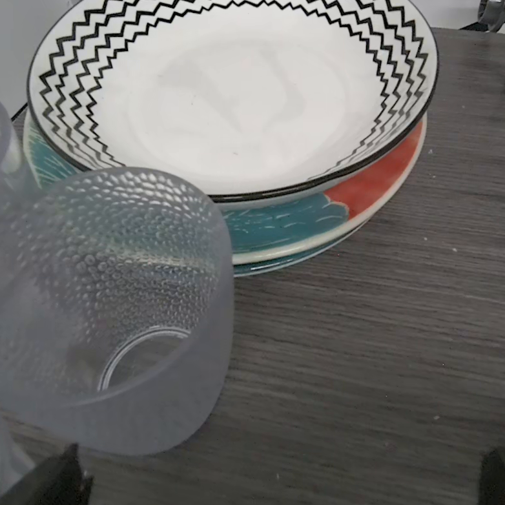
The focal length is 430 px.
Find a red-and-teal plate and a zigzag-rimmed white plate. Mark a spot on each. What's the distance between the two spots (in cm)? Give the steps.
Red-and-teal plate: pixel (374, 186), depth ≈ 18.0 cm
Zigzag-rimmed white plate: pixel (231, 77), depth ≈ 26.7 cm
Difference in the image plane ≈ 9.9 cm
Depth difference = 26.7 − 18.0 = 8.7 cm
Total distance = √(difference in the image plane² + depth difference²) = √(9.9² + 8.7²) = 13.2 cm
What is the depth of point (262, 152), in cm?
23.0
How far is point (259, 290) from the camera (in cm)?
20.4
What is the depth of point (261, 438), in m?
0.163
